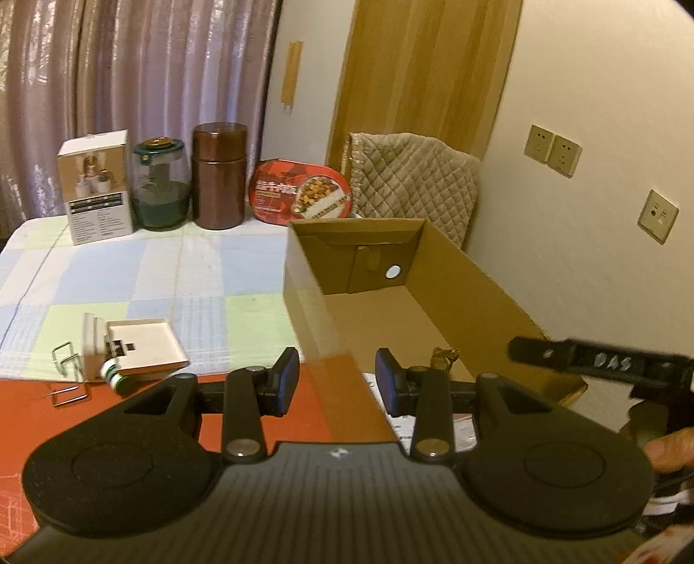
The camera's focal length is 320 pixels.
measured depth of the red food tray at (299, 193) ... 614 millimeters
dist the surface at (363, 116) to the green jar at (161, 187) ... 455 millimeters
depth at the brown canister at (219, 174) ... 537 millimeters
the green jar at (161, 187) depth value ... 507 millimeters
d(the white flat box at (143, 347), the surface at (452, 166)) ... 782 millimeters
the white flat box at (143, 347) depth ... 328 millimeters
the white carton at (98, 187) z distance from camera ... 436 millimeters
